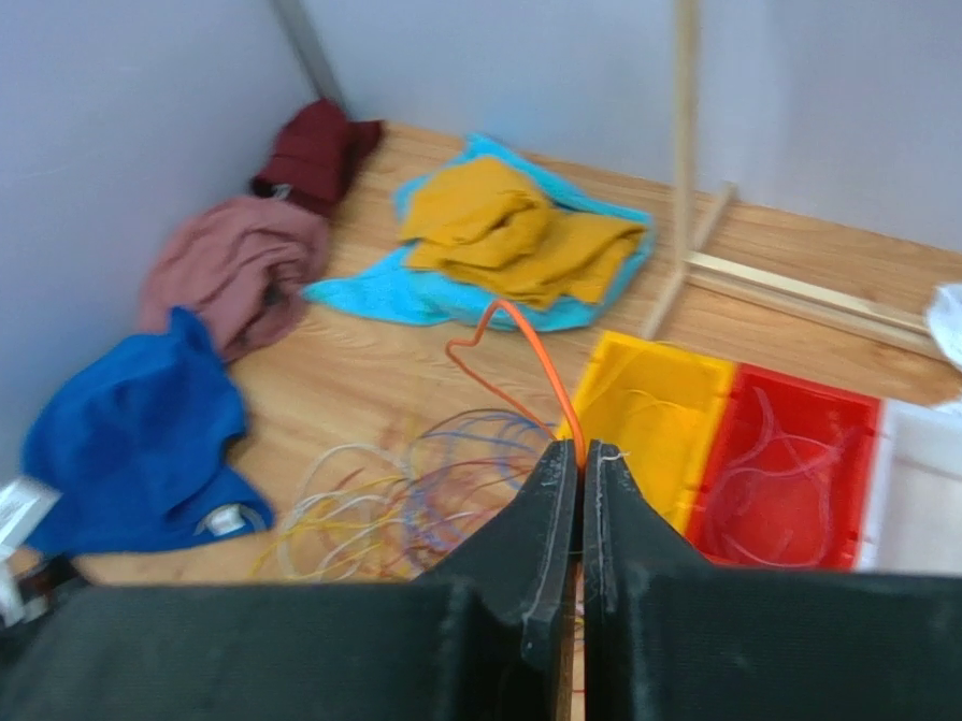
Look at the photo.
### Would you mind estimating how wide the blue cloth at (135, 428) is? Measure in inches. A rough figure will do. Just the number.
9

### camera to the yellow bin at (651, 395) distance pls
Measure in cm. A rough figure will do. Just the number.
66

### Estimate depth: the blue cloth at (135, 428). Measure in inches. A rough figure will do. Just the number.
27

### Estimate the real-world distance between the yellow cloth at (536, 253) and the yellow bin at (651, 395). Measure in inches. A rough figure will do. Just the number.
7

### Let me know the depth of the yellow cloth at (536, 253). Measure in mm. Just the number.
701

